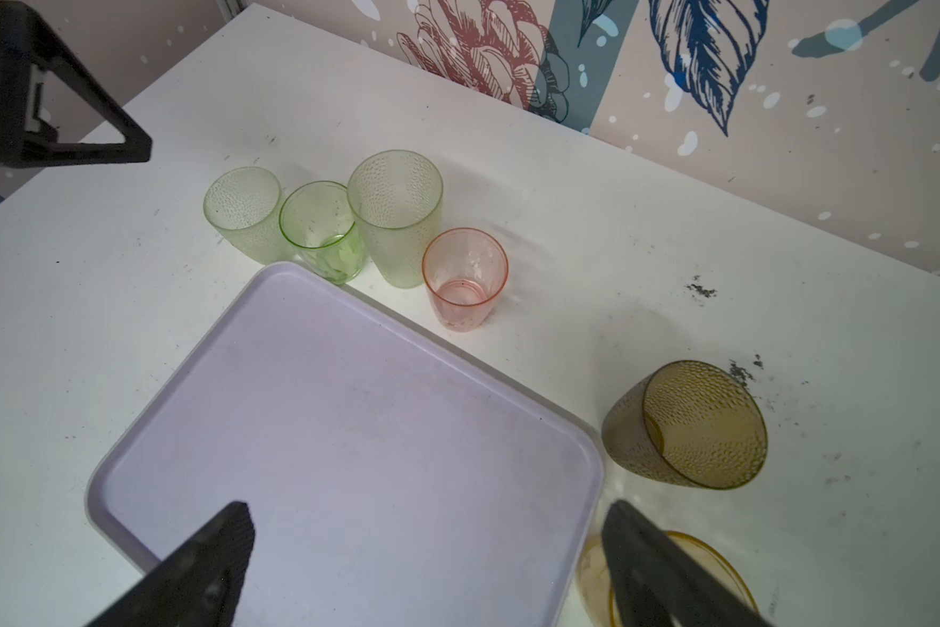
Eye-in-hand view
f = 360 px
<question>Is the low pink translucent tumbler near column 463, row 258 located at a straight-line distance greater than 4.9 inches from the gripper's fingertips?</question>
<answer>yes</answer>
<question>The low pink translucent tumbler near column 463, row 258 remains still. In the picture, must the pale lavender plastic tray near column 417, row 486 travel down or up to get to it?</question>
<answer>up</answer>
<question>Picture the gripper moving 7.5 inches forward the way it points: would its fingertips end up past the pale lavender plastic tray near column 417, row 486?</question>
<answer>yes</answer>
